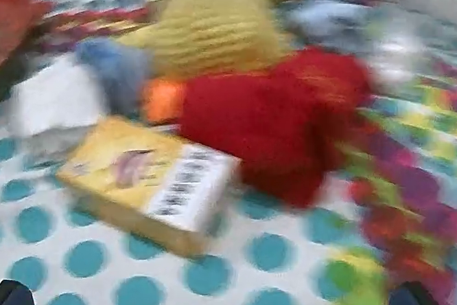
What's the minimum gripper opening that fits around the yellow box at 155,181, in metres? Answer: 0.060 m
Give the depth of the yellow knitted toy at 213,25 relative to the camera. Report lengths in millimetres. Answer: 259 mm
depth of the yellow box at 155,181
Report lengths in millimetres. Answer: 222 mm
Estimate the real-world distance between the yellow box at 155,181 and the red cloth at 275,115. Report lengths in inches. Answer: 2.8 in
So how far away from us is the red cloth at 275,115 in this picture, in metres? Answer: 0.220 m
